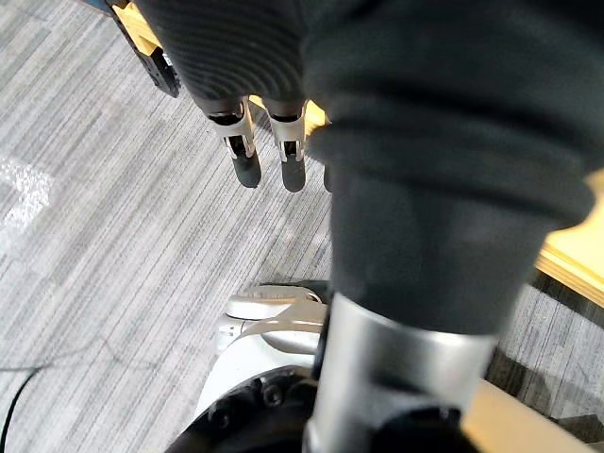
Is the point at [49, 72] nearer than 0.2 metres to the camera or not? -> no
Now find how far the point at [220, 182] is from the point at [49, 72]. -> 0.446 metres
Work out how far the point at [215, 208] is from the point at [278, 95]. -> 0.506 metres
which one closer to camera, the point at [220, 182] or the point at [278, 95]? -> the point at [278, 95]
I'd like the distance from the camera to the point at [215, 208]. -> 0.569 metres
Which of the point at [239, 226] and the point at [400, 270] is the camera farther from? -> the point at [239, 226]
